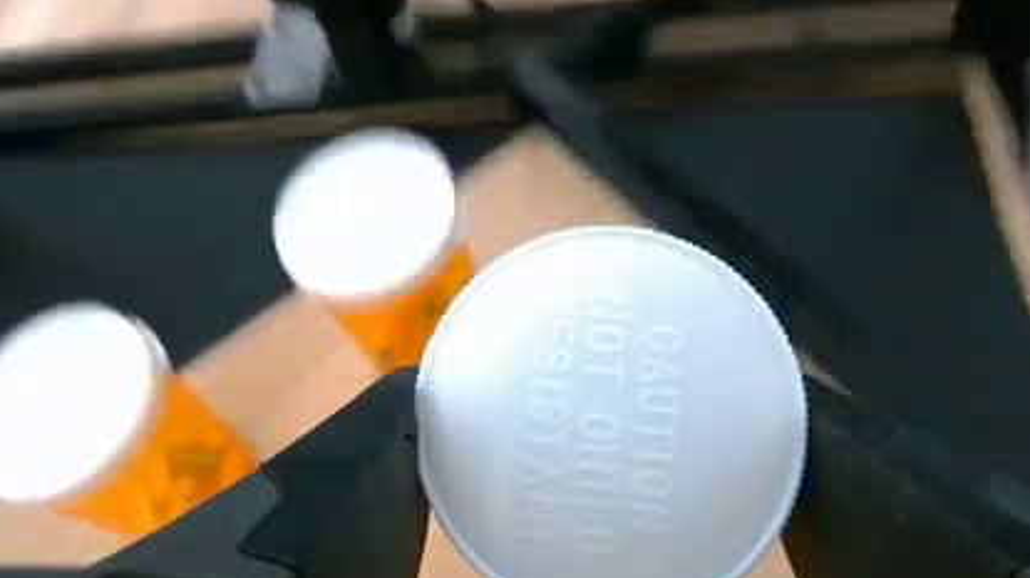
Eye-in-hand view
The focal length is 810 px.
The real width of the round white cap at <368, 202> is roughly 4.4 centimetres.
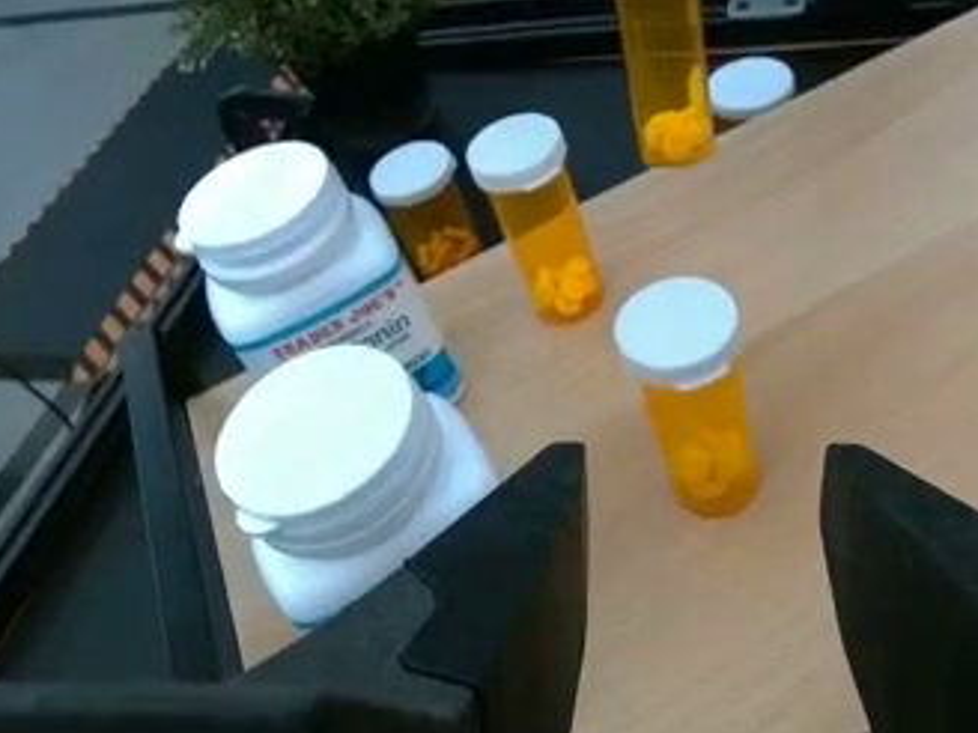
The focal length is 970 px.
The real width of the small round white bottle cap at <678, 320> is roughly 2.6 centimetres.
